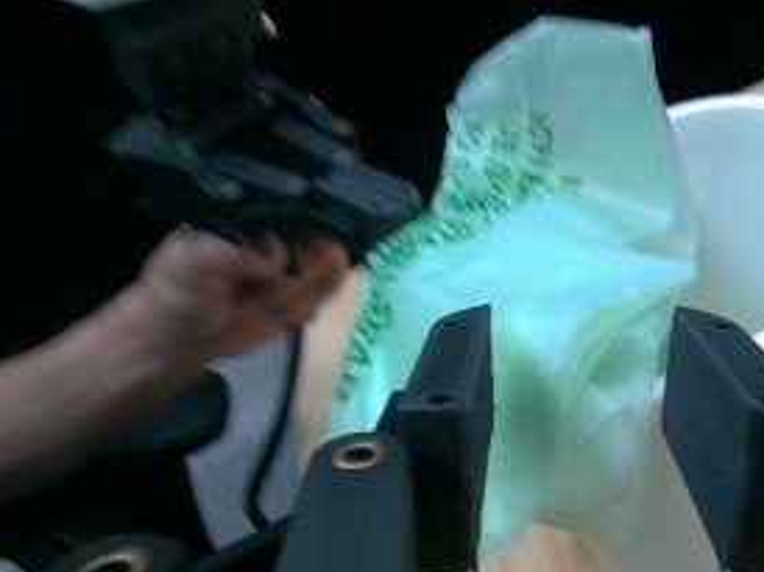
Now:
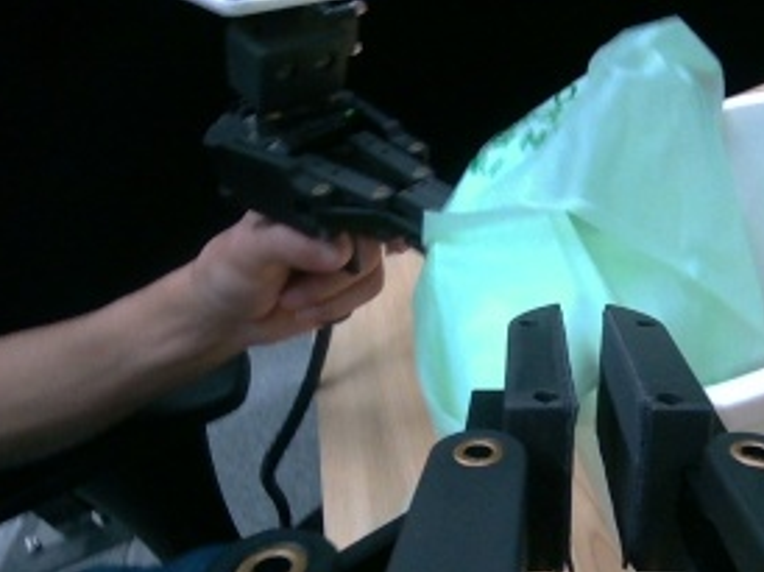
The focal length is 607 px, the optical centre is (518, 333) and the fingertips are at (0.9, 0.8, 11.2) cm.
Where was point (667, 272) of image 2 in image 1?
[616, 271]
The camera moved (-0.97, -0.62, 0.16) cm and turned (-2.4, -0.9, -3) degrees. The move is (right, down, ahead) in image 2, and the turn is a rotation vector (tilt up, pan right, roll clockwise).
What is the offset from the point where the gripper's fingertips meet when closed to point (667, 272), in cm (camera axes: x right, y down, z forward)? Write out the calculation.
In image 1: (616, 271)
Lens distortion: small
Without the rotation = (616, 271) rotated by (2.4, 0.9, 3) degrees = (630, 251)
Shift in x = 630 − 667 = -37 px
Pixels from centre = 630 − 518 = 112 px
Depth = (focal length × move right − pixels from centre × move ahead) / shift = (607 × (-0.97) − 112 × 0.16) / (-37) = (-588.79 − 17.92) / (-37) = -606.71 / (-37) = 16.4 cm
Right of the camera = (x − centre x) × depth / focal length = (667 − 518) × 16.4 / 607 = 4.0 cm
Down from the camera = (y − centre y) × depth / focal length = (272 − 333) × 16.4 / 607 = -1.6 cm
From the fingertips = (right, down, depth) − fingertips = (4.0, -1.6, 16.4) − (0.9, 0.8, 11.2) = (3.1, -2.4, 5.2) cm
Would the fingertips close on that exact spot? no
